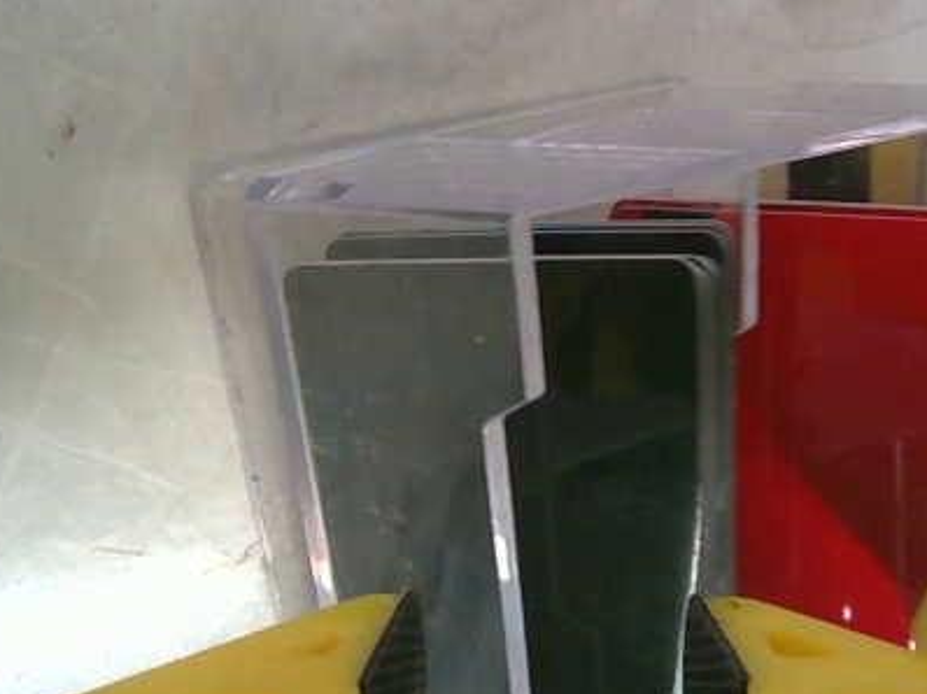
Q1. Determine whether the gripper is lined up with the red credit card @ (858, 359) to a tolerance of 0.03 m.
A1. nope

